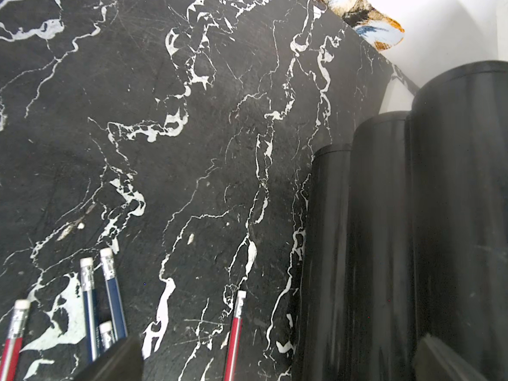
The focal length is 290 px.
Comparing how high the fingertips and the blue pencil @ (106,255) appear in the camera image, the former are lower.
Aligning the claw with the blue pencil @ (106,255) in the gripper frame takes 11.7 centimetres to the left and 3.7 centimetres down.
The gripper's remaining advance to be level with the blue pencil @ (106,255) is 9.4 centimetres.
